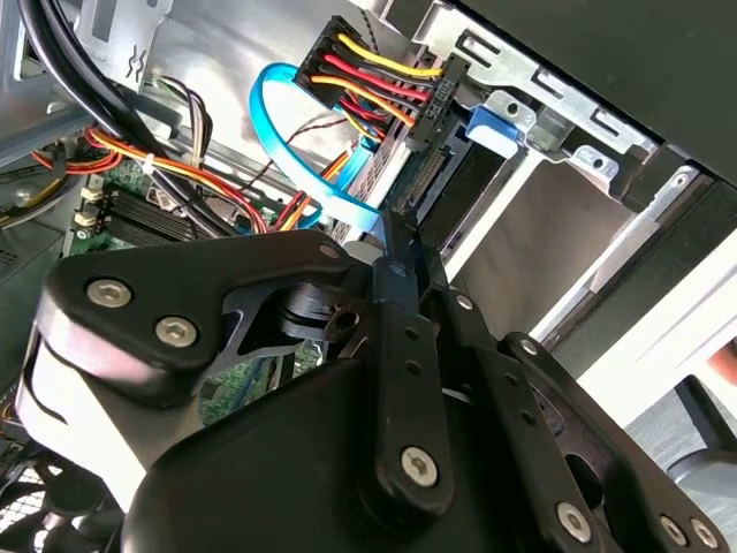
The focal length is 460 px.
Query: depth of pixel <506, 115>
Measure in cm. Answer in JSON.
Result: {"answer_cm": 14.3}
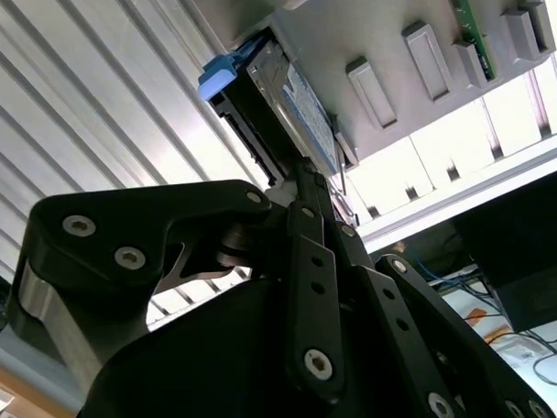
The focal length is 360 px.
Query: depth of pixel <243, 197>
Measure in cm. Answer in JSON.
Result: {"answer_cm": 11.0}
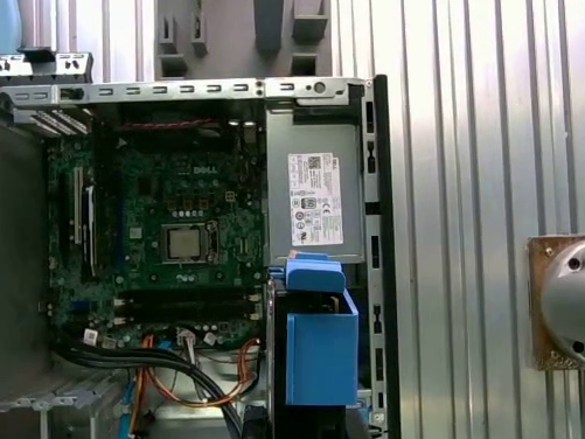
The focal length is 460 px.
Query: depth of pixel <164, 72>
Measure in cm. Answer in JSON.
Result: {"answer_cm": 52.0}
